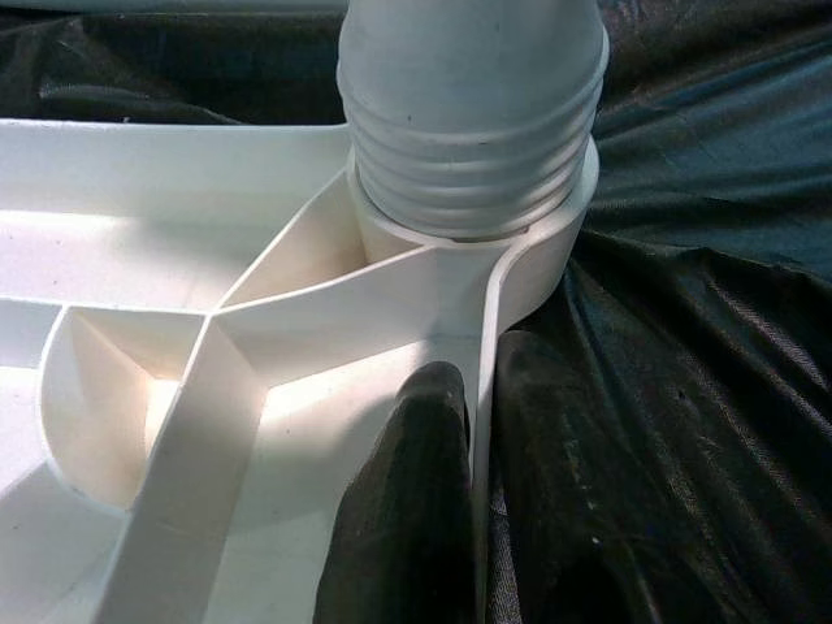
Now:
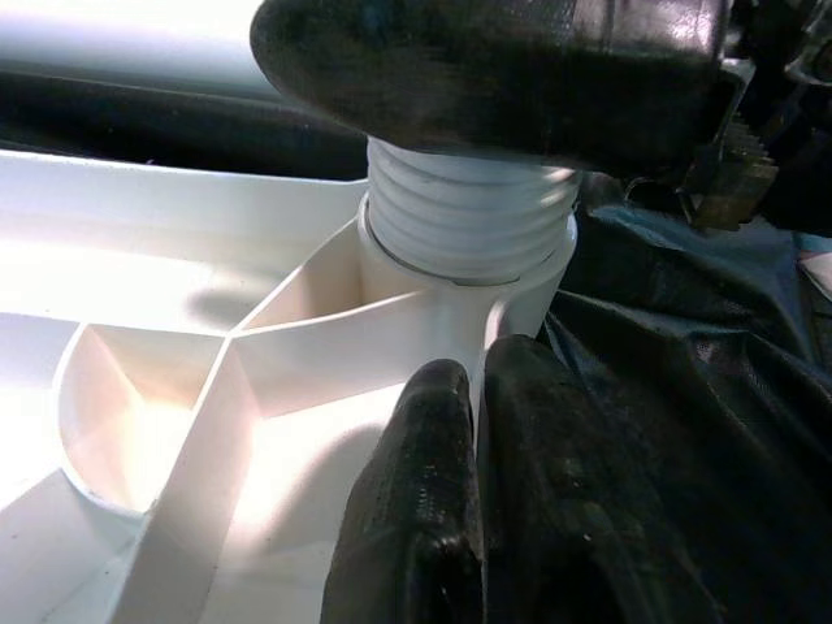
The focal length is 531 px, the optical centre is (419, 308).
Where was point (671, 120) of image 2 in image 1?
moved
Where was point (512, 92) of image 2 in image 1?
moved
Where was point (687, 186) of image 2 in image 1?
moved
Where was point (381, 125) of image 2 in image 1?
moved
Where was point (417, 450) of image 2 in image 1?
on the gripper
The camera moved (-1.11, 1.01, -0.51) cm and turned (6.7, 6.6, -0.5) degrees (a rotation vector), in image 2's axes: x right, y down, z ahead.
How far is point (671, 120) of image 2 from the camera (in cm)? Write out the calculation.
In image 1: it moved, so can't triangulate
Depth ≈ 7.2 cm
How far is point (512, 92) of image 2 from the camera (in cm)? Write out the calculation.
In image 1: it moved, so can't triangulate
Depth ≈ 7.0 cm
